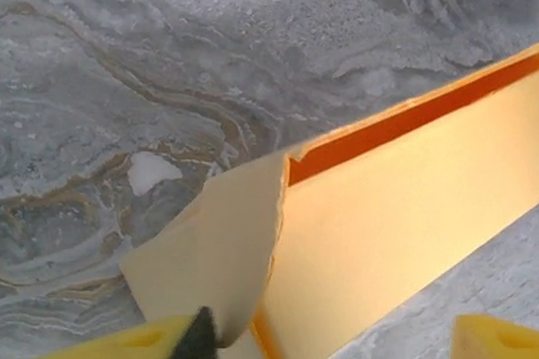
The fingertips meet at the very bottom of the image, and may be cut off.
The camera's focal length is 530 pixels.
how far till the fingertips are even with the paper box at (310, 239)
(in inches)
Counting only the direction the gripper points, the paper box at (310, 239) is ahead of the jaw tips by 1.2 inches.
